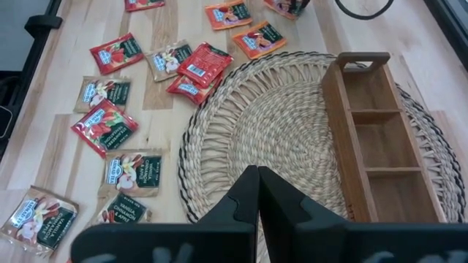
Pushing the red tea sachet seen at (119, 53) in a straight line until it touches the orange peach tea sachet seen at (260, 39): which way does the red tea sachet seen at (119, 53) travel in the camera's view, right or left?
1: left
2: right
2
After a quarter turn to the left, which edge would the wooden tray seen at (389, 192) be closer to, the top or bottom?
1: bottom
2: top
2
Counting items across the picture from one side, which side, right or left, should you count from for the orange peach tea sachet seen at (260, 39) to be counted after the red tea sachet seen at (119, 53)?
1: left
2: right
1
